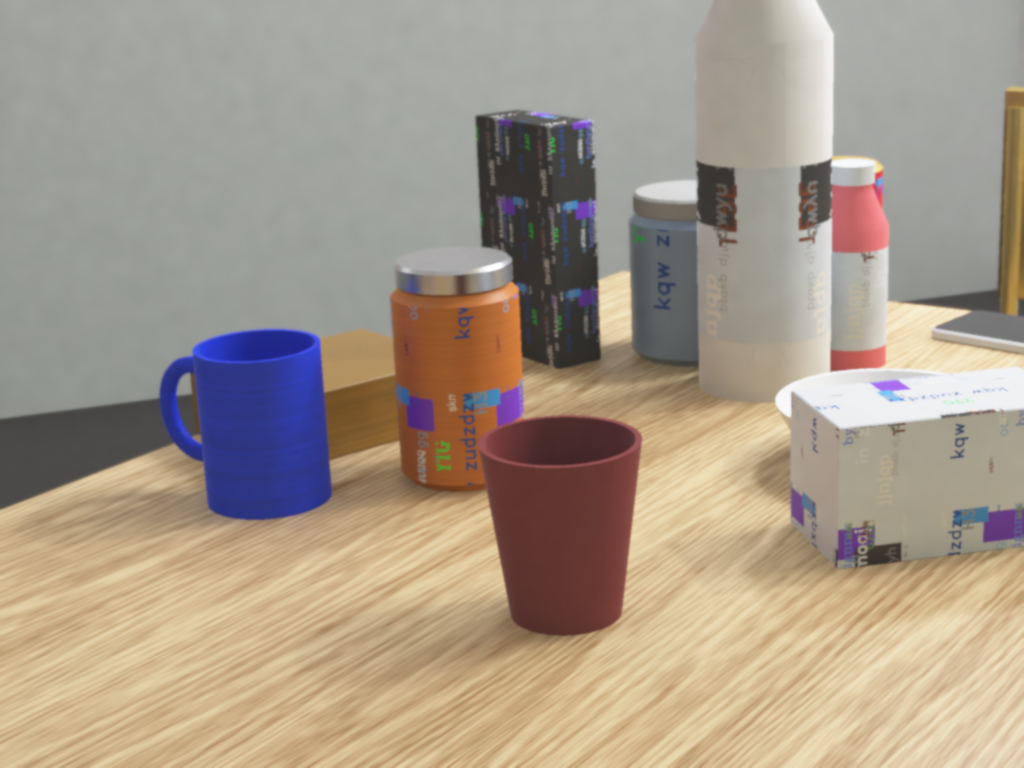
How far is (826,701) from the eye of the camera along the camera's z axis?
72.8cm

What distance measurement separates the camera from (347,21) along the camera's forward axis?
165.02 inches

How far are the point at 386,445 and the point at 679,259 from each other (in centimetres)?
25.7

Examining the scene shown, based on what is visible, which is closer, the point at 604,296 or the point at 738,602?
the point at 738,602

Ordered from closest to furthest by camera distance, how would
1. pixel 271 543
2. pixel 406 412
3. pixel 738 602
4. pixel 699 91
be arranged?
pixel 738 602 < pixel 271 543 < pixel 406 412 < pixel 699 91

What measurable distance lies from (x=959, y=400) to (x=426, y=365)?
0.958 ft

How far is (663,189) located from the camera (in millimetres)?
1228

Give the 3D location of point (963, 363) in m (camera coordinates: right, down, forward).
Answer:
(0.314, -0.014, 1.197)

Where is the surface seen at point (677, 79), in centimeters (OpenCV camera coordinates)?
(43.2, -79.5, 449.8)

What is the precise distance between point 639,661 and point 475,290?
0.27m

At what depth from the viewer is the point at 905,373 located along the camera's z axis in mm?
1057

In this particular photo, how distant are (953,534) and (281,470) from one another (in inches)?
14.30

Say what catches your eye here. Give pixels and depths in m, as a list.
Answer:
- bottle (857, 269): 1.168 m
- box (909, 467): 0.853 m

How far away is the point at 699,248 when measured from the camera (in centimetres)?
113.9

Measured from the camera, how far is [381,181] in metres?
4.32

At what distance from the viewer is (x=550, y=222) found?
1198mm

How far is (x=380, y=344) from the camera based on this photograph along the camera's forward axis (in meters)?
1.14

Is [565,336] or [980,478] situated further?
[565,336]
